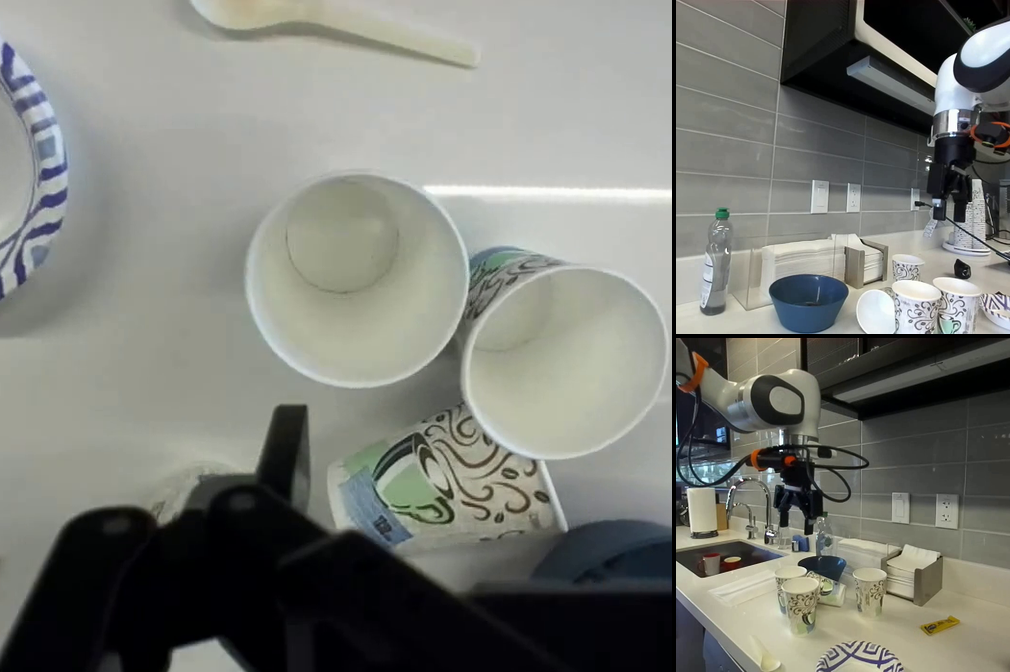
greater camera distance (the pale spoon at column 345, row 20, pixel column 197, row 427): pixel column 197, row 427
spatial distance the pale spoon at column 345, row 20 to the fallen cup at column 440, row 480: 23.6 cm
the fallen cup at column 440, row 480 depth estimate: 36.4 cm
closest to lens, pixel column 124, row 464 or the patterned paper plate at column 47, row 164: the patterned paper plate at column 47, row 164
